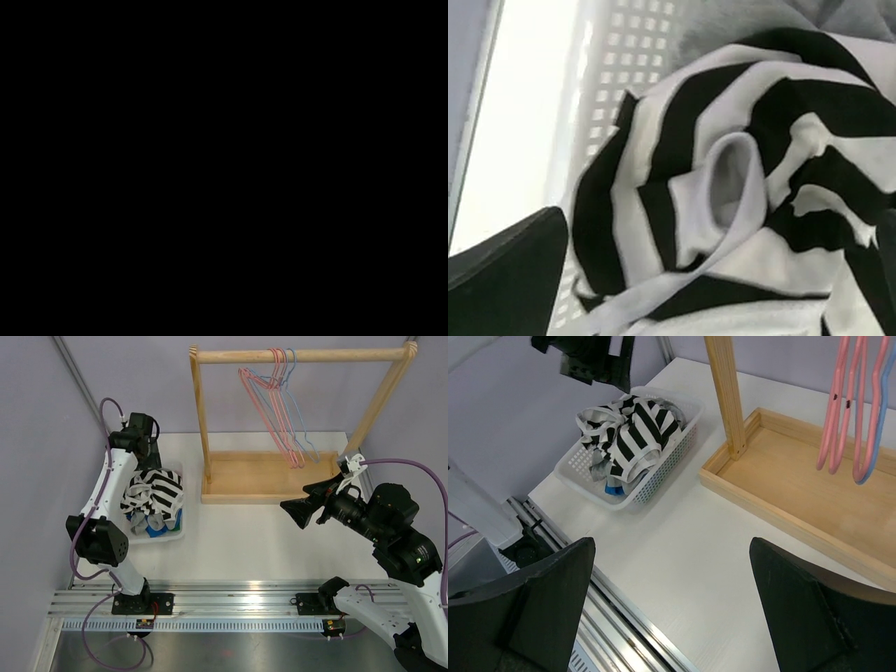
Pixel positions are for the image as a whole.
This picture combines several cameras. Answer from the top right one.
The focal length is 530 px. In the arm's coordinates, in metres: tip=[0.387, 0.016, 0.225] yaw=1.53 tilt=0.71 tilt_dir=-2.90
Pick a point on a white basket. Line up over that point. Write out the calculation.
White basket: pixel (622, 13)
Spot straight below the gripper: (754, 187)
Offset right in the picture: about -0.089 m
Offset up in the picture: about 0.064 m
Picture right, in the arm's axes = (cos(yaw), sin(yaw)) = (cos(1.53), sin(1.53)) = (0.041, 0.999)
Picture up, in the arm's axes = (-sin(yaw), cos(yaw)) = (-0.999, 0.041)
Move = offset right * picture right + offset up * picture up = -0.089 * (0.041, 0.999) + 0.064 * (-0.999, 0.041) = (-0.068, -0.086) m
New position = tip + move = (0.387, 0.016) + (-0.068, -0.086) = (0.319, -0.070) m
Distance to move = sqrt((-0.068)^2 + (-0.086)^2) = 0.110 m
Lined up to begin with (within 0.02 m)? 0.110 >= 0.02, so no
